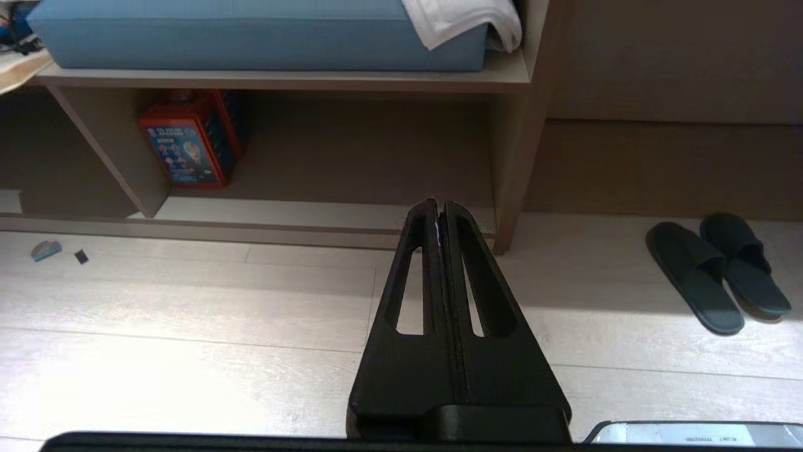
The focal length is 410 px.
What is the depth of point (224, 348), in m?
0.797
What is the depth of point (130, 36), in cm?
62.4
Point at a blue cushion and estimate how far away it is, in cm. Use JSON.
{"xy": [268, 35], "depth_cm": 61.3}
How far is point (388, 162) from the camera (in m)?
1.026
